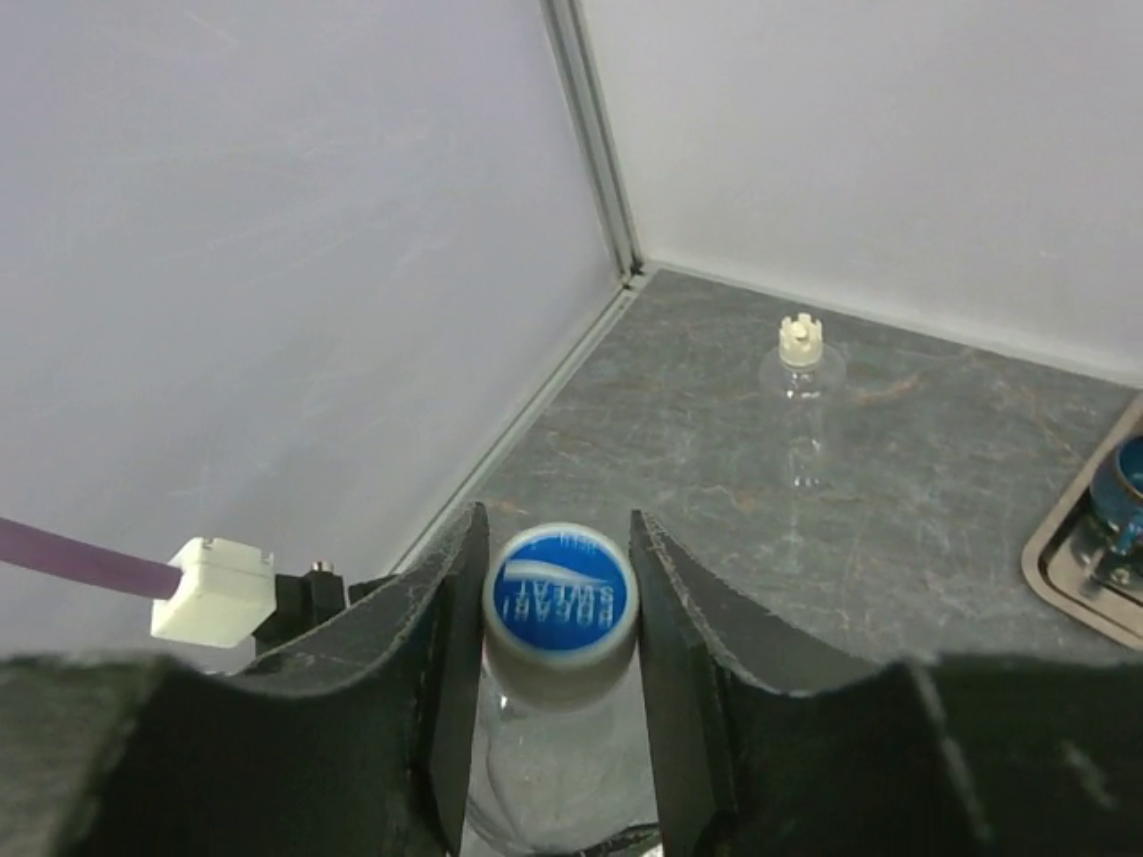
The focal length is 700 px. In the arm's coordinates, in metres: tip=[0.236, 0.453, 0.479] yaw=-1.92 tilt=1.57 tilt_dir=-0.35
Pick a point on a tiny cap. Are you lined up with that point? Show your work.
Tiny cap: pixel (561, 593)
Where the gripper would land if lowered straight down: below the image
Gap right in the image ≈ 0.006 m
Gap up in the image ≈ -0.025 m (measured parallel to the ground, though from here the point appears above the landing spot)
Image right, in the arm's axes = (cos(yaw), sin(yaw)) = (cos(-1.92), sin(-1.92)) = (-0.342, -0.940)
Image up, in the arm's axes = (-sin(yaw), cos(yaw)) = (0.940, -0.342)
Move = gap right × image right + gap up × image up = 0.006 × (-0.342, -0.940) + (-0.025) × (0.940, -0.342) = (-0.026, 0.003) m
Goal = tip + move = (0.236, 0.453) + (-0.026, 0.003) = (0.210, 0.456) m
Distance to move = √((-0.026)² + 0.003²) = 0.026 m
Lined up (within 0.02 m)? 0.026 ≥ 0.02, so no
